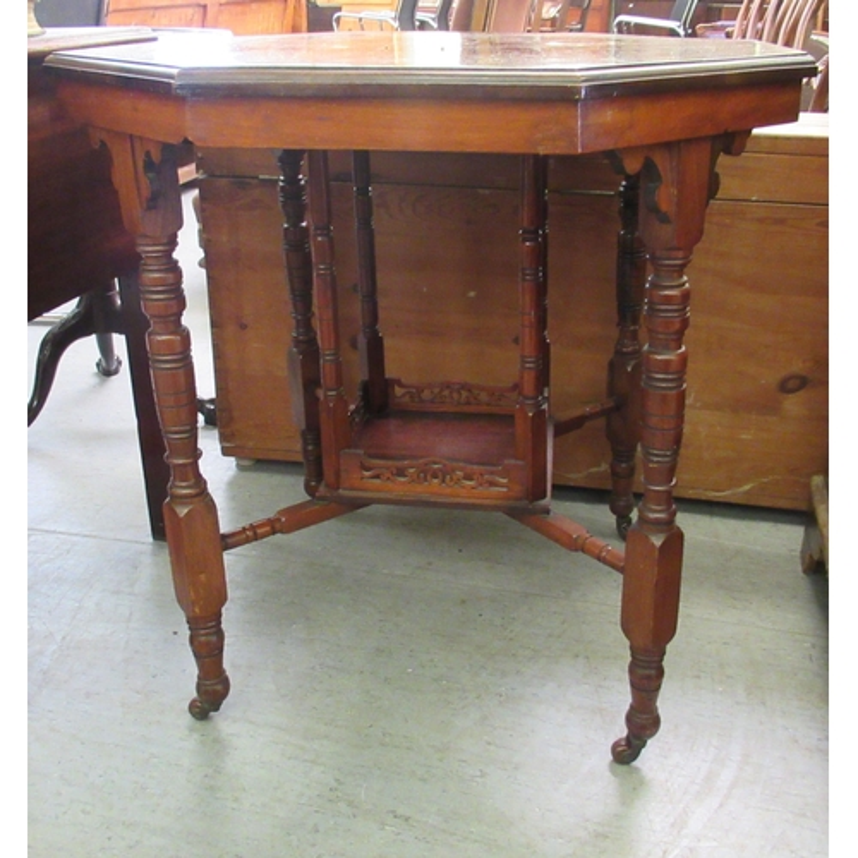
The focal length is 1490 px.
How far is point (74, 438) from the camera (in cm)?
249.6
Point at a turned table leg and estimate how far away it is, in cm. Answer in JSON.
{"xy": [663, 417], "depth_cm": 154.5}
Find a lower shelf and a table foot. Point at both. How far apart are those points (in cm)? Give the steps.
Lower shelf: at (436, 459), depth ≈ 180.5 cm
Table foot: at (208, 668), depth ≈ 172.0 cm
Gap in the image plane ≈ 35.6 cm
Depth gap = 180.5 − 172.0 = 8.5 cm
Straight-line distance = √(gap in the image plane² + depth gap²) = √(35.6² + 8.5²) = 36.6 cm
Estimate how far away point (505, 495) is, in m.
1.80
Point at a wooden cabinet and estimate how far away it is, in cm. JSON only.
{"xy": [457, 282], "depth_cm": 212.6}
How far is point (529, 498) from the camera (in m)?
1.79
